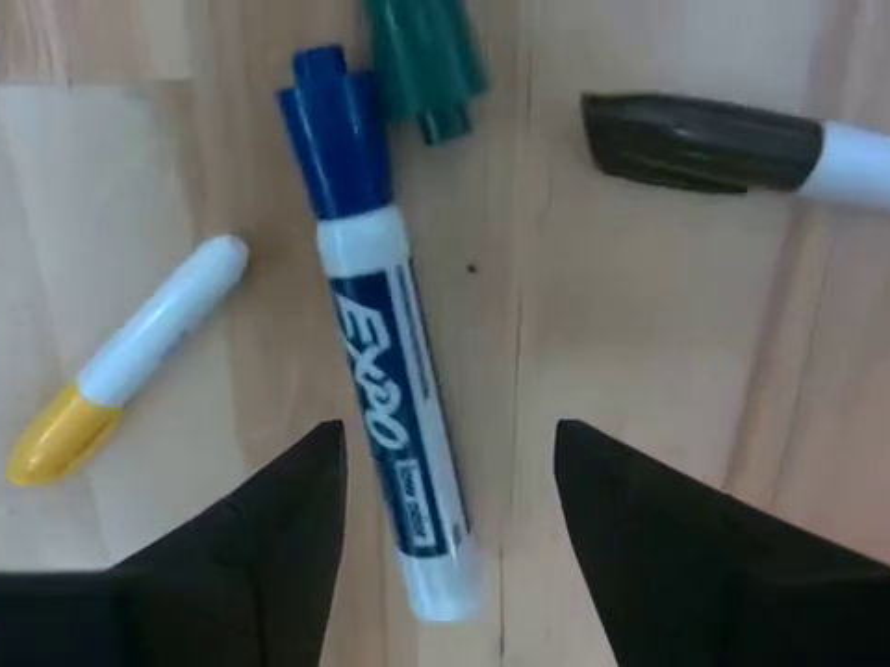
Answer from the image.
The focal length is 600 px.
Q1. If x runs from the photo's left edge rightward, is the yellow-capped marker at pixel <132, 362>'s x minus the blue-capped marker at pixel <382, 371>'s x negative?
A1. yes

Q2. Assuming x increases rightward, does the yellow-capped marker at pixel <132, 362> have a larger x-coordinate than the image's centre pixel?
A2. no

